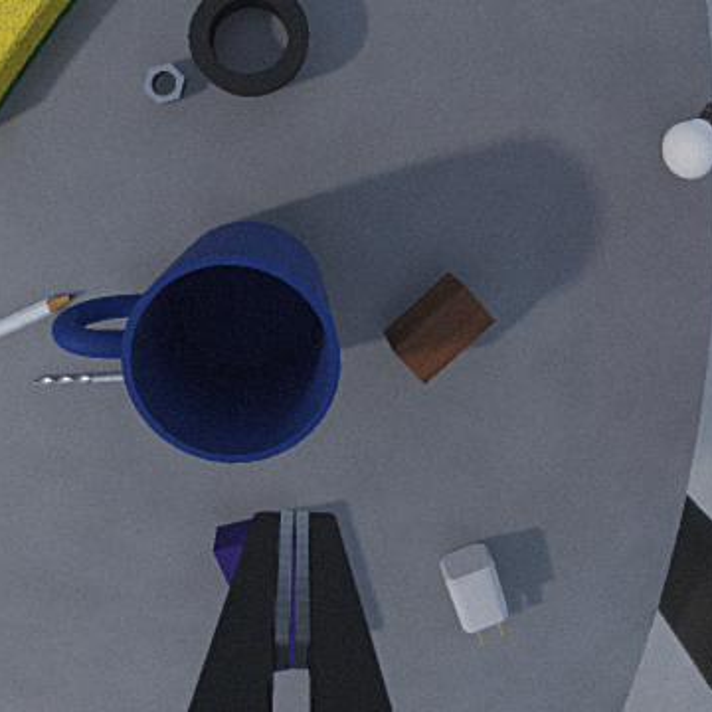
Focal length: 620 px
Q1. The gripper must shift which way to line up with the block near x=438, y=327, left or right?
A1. right

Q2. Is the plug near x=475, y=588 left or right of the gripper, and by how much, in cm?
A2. right 9.5 cm

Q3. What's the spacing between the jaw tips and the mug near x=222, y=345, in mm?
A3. 180 mm

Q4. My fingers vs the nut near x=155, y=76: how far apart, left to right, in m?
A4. left 0.060 m

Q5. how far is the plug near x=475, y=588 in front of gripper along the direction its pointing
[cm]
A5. 15.6 cm

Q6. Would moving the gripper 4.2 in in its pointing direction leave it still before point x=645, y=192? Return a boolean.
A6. true

